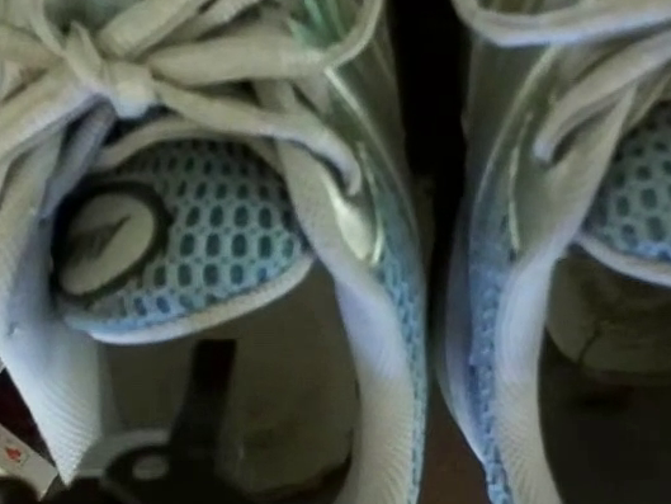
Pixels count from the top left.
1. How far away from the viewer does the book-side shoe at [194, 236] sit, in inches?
5.6
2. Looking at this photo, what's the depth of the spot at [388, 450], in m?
0.172
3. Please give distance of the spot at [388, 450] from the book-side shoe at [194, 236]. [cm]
5.8
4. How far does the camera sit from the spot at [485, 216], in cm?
15.2
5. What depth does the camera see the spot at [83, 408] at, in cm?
16.6
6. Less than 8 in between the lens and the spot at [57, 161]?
Yes.
